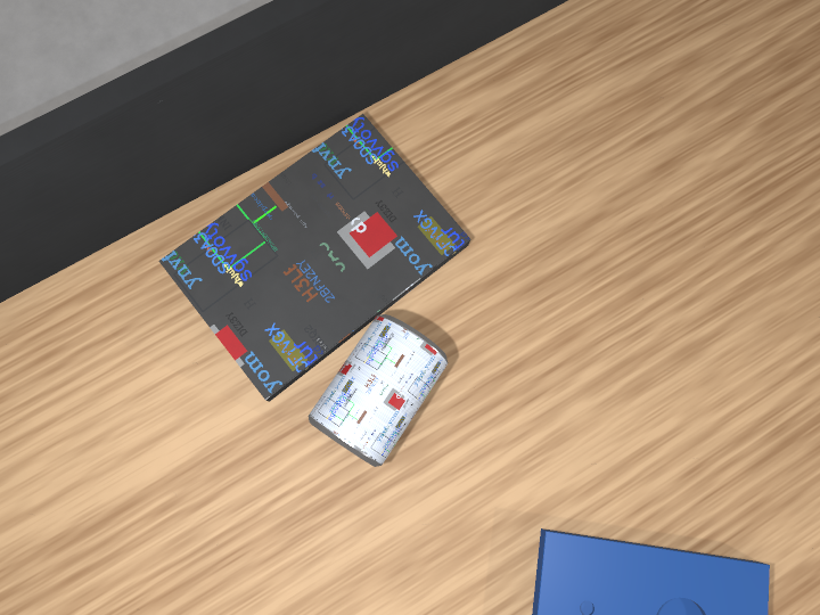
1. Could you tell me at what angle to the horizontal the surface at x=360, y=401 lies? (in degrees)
8
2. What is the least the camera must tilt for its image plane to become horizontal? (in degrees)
12
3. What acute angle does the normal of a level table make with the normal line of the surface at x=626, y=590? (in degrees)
0
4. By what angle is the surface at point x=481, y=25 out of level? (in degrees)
90
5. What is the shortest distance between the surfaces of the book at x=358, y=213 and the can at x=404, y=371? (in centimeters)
0.9
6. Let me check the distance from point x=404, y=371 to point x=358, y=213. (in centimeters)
16.6
